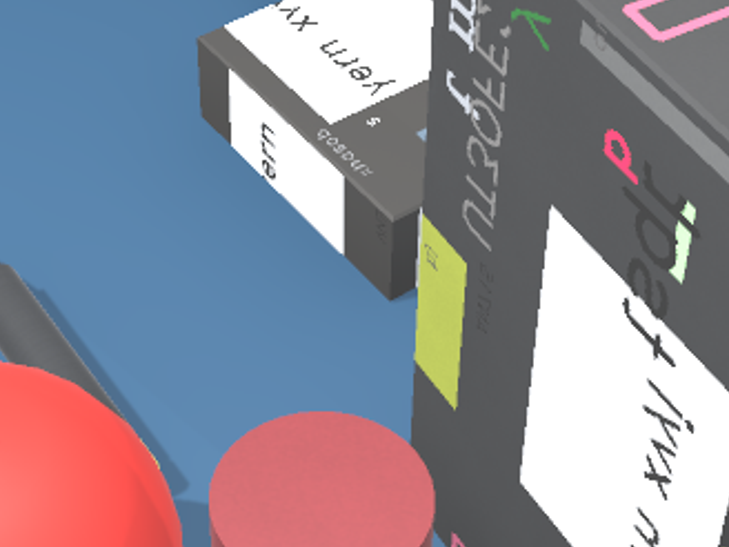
Which is nearest the camera out of the surface at <361, 207> and the surface at <547, 239>? Reply in plain English. Answer: The surface at <547, 239> sits closer.
Range to the surface at <316, 476>? Reply in plain English. Answer: About 10.5 in from the camera.
How much depth separates the surface at <461, 150> from the surface at <194, 539>? Reply in plain English. Answer: Around 3.1 in deeper.
What distance separates the surface at <30, 450> from the camera? Reply in plain English. Answer: Maybe 14.4 in.
Tell me if the surface at <43, 352> is beyond 8.5 in from the camera. Answer: Yep.
The surface at <461, 150> and the surface at <30, 450>: distance? Reply in plain English. Answer: roughly 3.8 in
What distance is there between the surface at <43, 352> and the surface at <194, 539>? Reply in plain English. Answer: Best guess: 2.3 in.
